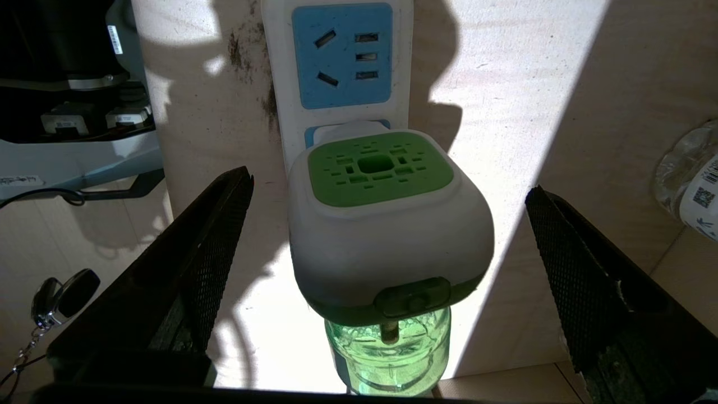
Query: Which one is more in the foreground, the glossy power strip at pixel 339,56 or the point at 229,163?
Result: It's the glossy power strip at pixel 339,56.
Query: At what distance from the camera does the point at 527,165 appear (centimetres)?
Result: It's 20.6 centimetres away.
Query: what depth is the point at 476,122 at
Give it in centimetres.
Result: 18.4 centimetres, roughly.
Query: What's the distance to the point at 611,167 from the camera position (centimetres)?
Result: I'd say 22.1 centimetres.
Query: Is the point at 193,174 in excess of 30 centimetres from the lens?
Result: no
